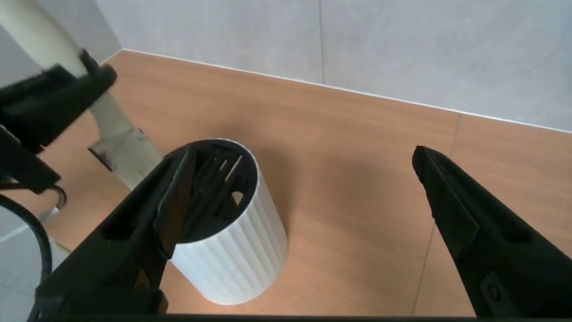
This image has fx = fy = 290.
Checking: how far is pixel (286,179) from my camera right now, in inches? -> Approx. 21.6 inches.
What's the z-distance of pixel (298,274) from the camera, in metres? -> Approx. 0.434 metres.
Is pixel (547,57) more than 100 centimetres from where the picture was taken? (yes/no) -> No.
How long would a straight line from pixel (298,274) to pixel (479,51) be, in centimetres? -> Approx. 48.9 centimetres.
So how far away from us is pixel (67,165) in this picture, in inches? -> Approx. 26.3 inches.
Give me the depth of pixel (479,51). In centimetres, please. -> Approx. 50.6 centimetres.
